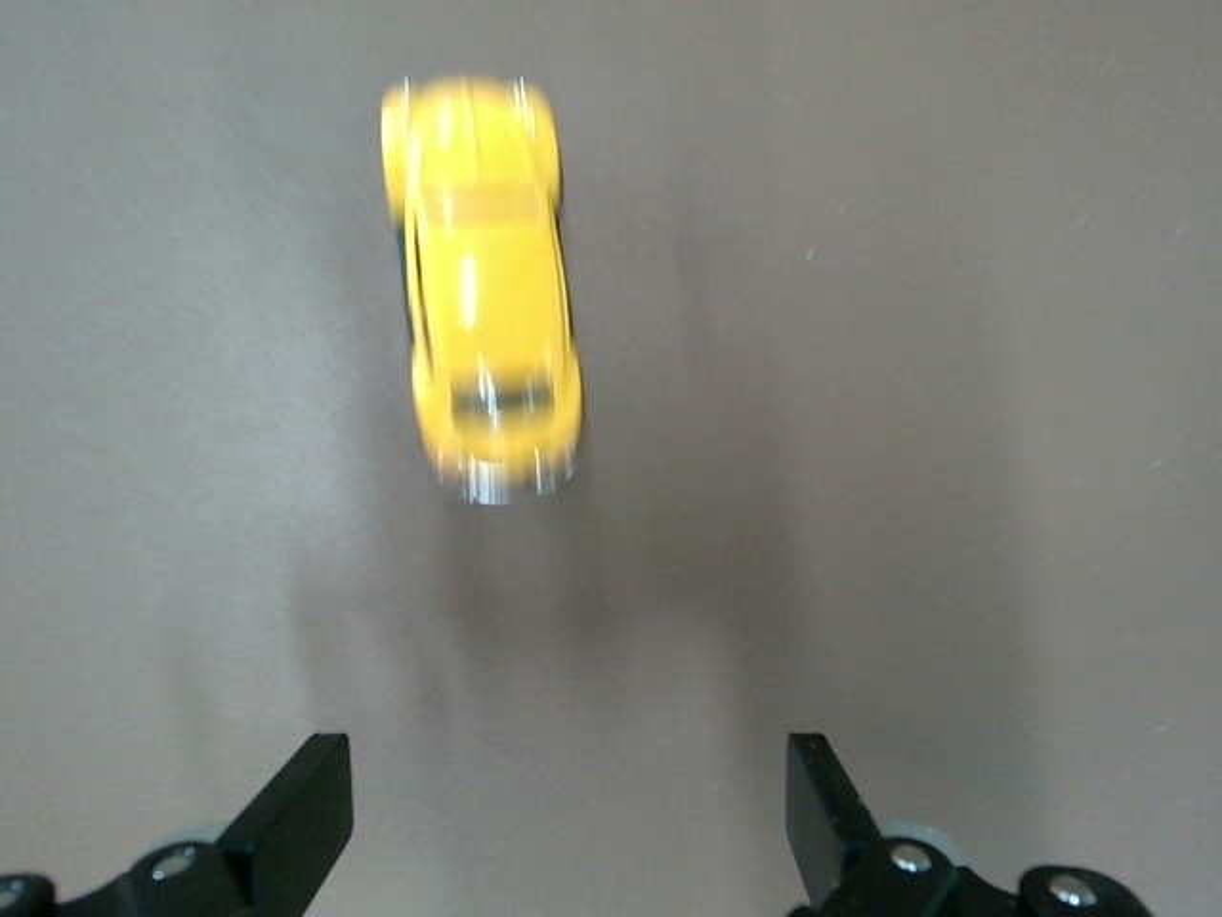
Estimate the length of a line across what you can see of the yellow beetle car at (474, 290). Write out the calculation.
Actual size: about 3.8 cm
Endpoints: (406, 297), (565, 282)
Size in pixels = sqrt((565 - 406)^2 + (297 - 282)^2) = 160 px
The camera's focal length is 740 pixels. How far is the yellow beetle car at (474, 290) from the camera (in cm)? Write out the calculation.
Distance = focal length * actual size / size in pixels = 740 * 3.8 / 160 = 17.6 cm
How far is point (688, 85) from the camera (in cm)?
22.7
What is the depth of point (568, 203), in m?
0.221
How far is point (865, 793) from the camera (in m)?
0.250
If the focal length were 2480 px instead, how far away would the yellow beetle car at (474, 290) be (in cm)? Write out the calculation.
Distance = focal length * actual size / size in pixels = 2480 * 3.8 / 160 = 58.9 cm
